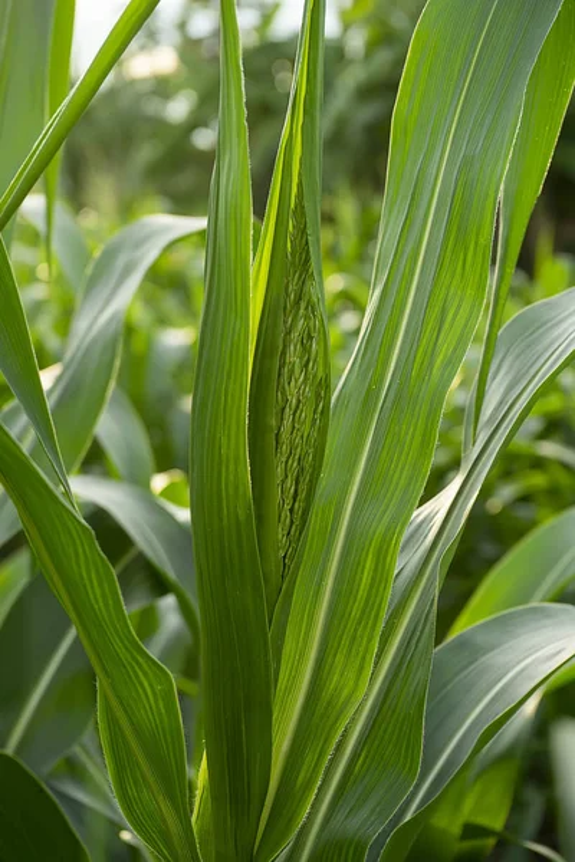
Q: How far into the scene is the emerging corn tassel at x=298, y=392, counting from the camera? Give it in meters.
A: That's 0.960 meters.
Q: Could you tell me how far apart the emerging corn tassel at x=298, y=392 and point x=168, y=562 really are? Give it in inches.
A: My estimate is 12.6 inches.
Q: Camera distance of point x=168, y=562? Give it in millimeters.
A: Estimated at 1237 millimeters.
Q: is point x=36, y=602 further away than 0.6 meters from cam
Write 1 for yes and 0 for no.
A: 1
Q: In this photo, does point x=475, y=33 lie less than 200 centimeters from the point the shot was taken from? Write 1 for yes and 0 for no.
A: 1
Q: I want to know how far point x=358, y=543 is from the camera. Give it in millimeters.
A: Somewhere near 950 millimeters.
